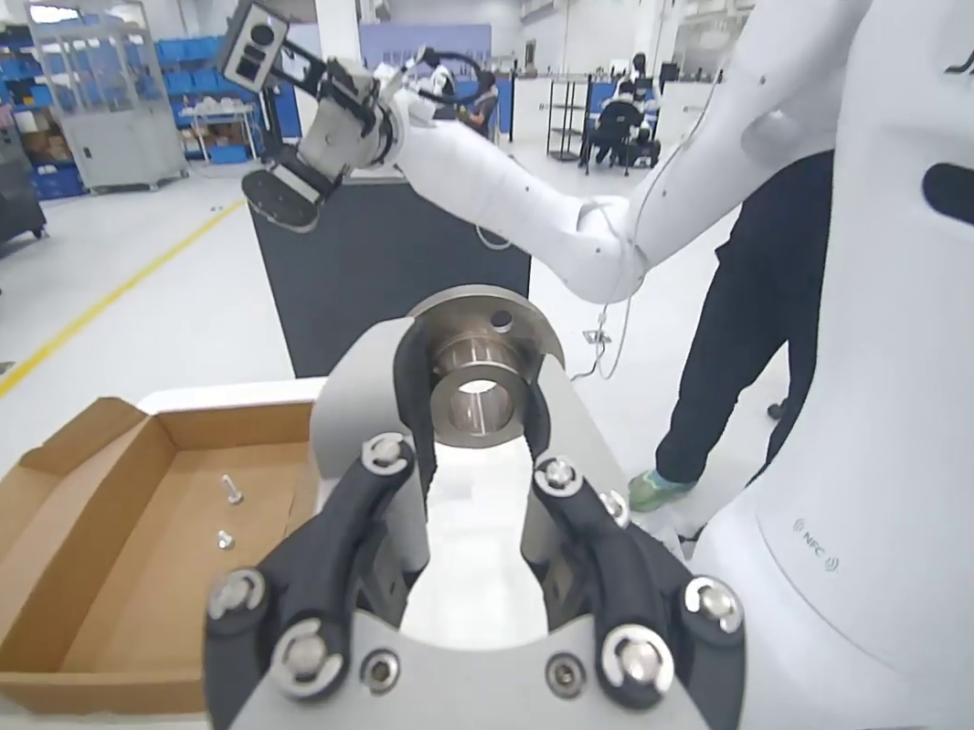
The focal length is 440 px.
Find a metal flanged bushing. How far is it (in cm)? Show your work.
Pixel: (488, 340)
Edge pixels: (477, 285), (508, 441)
Size in the image = √((508 − 477)² + (441 − 285)²) = 159 px
True size ≈ 5.0 cm
Distance from the camera = focal length × true size / size in the image = 440 × 5.0 / 159 = 13.8 cm
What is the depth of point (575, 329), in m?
2.35
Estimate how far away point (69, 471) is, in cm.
57.7
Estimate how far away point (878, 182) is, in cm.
21.4
